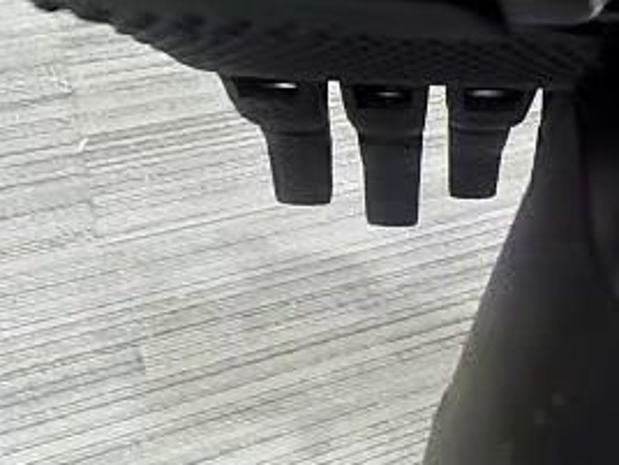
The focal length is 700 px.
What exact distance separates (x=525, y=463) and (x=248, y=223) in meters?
0.526

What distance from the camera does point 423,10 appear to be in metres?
0.061

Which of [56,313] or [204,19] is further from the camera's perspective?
[56,313]

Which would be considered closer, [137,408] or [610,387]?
[610,387]

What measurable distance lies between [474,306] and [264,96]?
0.475 metres

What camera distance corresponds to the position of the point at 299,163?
0.491 feet

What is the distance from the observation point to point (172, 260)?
1.940 feet

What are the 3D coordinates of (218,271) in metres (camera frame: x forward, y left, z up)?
(0.585, 0.069, -0.030)

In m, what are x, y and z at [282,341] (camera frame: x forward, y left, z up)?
(0.562, 0.018, -0.083)

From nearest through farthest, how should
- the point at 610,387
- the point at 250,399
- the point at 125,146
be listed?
1. the point at 610,387
2. the point at 250,399
3. the point at 125,146

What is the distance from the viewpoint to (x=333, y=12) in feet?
0.213

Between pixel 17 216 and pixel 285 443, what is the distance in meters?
0.275

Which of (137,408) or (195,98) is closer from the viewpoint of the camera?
(137,408)

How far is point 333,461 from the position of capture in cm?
52.8

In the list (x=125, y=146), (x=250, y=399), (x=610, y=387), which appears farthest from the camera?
(x=125, y=146)

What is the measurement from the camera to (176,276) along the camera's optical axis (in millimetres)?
586

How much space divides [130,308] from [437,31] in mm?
540

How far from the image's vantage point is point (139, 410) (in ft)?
1.814

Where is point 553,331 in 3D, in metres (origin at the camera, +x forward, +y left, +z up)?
(0.072, -0.026, -0.011)

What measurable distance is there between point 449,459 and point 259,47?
0.058 metres

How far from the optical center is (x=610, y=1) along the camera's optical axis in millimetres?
58

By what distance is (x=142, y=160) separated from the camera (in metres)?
0.625
